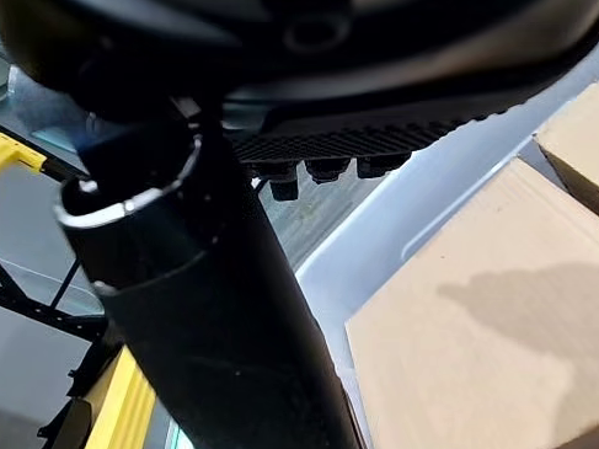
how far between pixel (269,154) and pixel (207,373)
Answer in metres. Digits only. 0.045
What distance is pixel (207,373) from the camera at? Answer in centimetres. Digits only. 6.3
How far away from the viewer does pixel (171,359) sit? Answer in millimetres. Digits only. 62
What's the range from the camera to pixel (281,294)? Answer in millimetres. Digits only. 67
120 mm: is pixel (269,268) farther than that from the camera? no
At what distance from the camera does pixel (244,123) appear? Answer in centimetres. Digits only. 6.2
